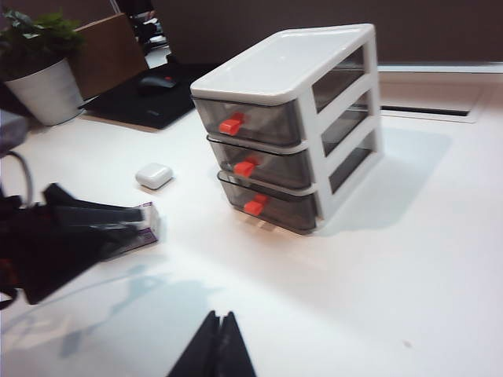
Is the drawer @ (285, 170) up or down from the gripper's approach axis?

down

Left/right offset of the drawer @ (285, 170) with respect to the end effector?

1.3 inches to the right

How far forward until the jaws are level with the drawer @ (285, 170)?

9.3 inches

